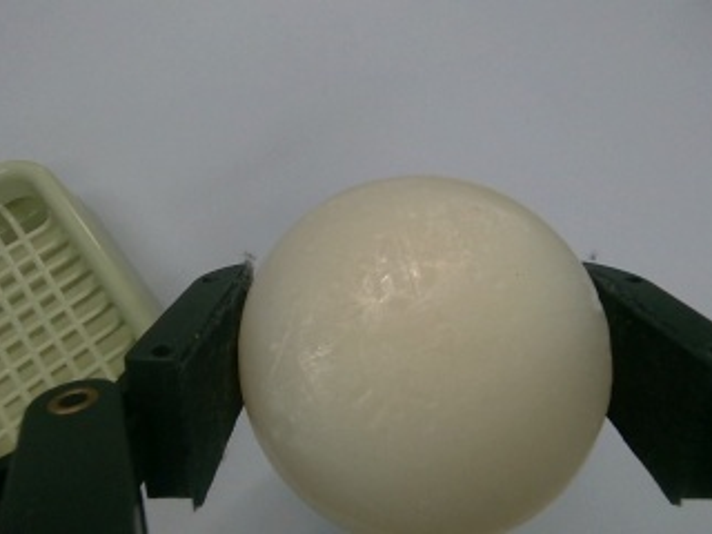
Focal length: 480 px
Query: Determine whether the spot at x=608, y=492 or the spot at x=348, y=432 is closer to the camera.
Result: The spot at x=348, y=432
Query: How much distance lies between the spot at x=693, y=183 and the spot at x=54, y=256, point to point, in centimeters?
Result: Approximately 28.3 centimetres
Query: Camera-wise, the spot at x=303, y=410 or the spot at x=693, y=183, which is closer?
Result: The spot at x=303, y=410
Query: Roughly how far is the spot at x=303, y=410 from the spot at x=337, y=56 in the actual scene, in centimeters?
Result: Approximately 23.5 centimetres
